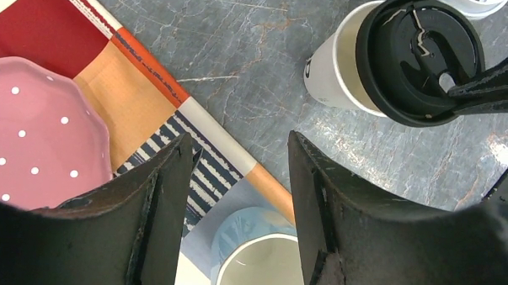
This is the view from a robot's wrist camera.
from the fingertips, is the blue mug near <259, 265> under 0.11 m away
no
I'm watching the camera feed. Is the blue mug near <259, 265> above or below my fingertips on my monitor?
below
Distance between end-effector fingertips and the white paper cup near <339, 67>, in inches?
4.9 in
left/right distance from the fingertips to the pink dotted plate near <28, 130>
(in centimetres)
left by 19.5 cm
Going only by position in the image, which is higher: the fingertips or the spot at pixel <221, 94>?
the spot at pixel <221, 94>
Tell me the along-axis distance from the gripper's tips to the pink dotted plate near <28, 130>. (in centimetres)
8.7 cm
